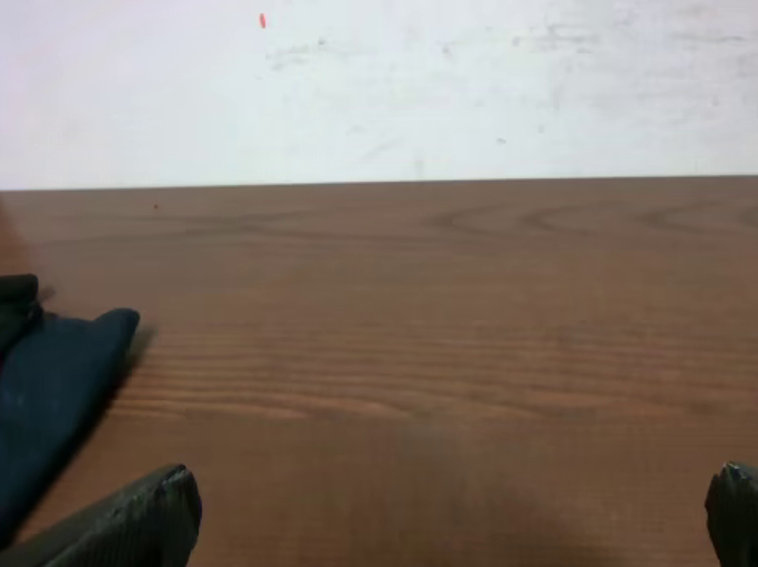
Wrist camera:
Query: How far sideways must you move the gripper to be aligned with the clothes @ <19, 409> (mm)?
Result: 241 mm left.
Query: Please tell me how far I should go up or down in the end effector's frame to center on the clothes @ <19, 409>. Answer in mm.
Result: 112 mm down.
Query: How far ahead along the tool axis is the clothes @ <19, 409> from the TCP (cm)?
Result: About 16.8 cm.
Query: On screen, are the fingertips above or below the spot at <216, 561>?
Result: Above.
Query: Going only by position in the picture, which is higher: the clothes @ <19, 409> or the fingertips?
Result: The clothes @ <19, 409>.
